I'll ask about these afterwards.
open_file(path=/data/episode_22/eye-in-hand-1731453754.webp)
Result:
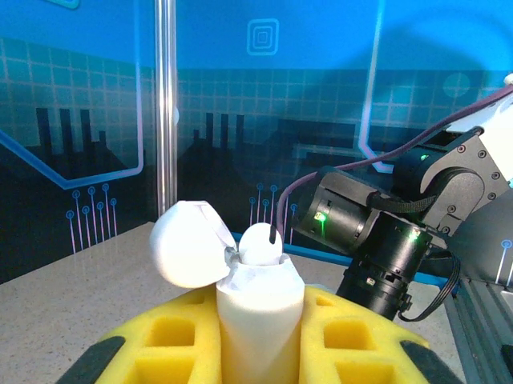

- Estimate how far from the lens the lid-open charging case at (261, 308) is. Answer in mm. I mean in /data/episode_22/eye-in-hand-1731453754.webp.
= 65
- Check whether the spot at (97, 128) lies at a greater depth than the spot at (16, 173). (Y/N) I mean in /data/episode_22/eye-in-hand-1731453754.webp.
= Y
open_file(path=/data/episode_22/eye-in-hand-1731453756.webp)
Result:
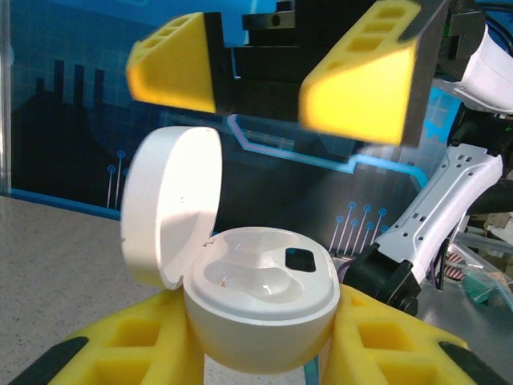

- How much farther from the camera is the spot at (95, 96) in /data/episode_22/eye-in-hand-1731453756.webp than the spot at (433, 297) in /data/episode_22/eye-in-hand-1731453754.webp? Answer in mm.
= 109
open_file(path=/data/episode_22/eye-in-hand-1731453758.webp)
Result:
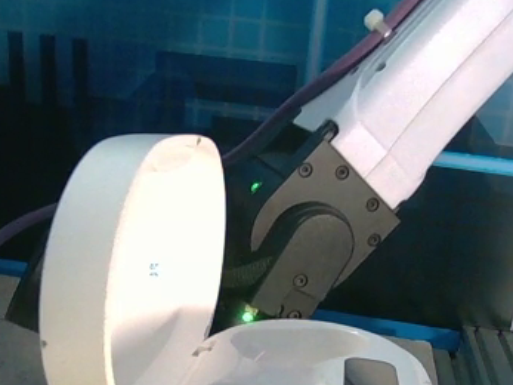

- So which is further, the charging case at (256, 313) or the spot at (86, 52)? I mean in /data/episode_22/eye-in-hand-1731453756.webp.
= spot at (86, 52)
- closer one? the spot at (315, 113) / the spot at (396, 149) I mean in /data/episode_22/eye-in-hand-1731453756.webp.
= spot at (315, 113)
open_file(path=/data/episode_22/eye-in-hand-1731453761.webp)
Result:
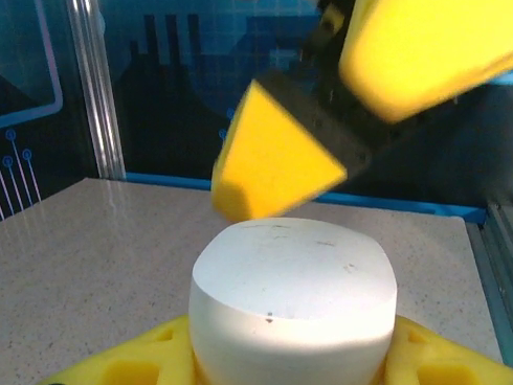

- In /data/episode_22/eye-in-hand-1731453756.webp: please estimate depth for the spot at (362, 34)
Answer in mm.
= 105
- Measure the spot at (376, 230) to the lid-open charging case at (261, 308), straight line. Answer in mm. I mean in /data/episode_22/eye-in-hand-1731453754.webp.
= 251
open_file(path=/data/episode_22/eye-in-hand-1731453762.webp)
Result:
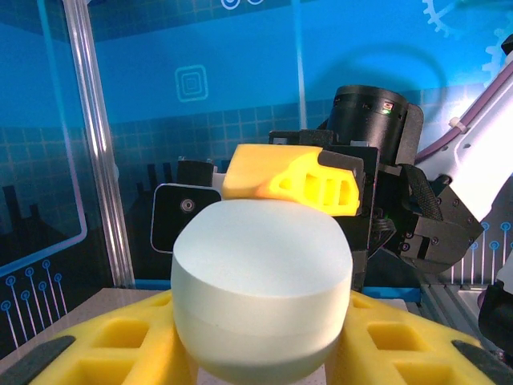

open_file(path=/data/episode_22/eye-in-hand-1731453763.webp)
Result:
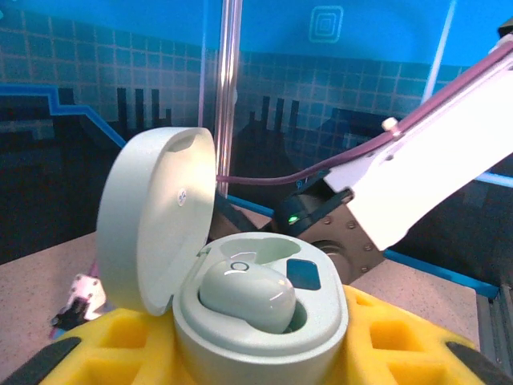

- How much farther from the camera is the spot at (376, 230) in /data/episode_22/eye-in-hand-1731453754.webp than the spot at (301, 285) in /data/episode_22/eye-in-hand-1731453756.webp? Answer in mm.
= 219
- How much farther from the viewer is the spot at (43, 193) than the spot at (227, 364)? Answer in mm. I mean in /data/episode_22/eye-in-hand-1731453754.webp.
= 509
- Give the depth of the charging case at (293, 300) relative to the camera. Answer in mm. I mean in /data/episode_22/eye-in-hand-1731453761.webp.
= 63
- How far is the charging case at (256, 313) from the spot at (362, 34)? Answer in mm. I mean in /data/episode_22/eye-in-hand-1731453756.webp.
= 96
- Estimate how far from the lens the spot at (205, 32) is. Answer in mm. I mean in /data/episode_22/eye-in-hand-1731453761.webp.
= 715
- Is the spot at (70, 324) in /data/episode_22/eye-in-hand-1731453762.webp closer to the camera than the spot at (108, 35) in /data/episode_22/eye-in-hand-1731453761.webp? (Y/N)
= Y
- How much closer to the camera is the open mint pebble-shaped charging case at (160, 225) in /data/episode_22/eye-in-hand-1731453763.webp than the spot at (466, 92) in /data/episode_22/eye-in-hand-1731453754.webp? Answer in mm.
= 499
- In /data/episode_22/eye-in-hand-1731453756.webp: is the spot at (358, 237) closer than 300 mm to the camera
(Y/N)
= N
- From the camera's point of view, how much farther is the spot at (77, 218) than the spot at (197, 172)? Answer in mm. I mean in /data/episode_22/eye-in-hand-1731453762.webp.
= 523
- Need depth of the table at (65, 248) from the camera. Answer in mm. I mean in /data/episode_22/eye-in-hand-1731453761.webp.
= 579
